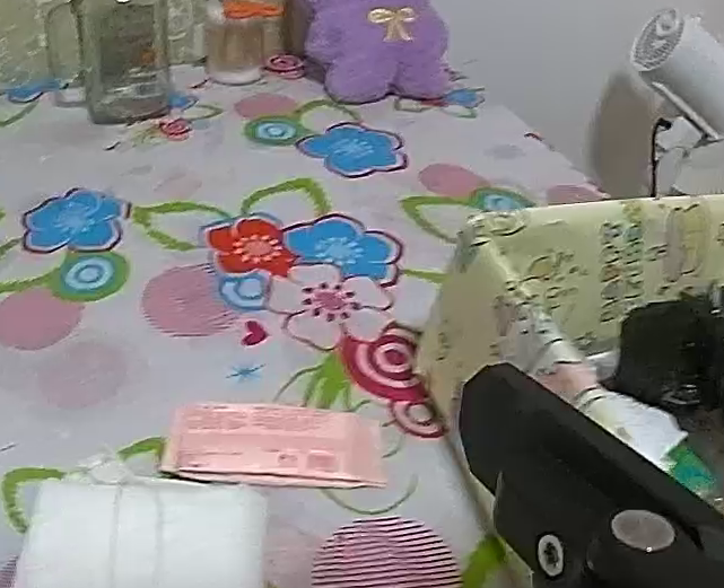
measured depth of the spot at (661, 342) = 268 mm
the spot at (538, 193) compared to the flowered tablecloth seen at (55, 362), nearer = the flowered tablecloth seen at (55, 362)
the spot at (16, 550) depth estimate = 240 mm
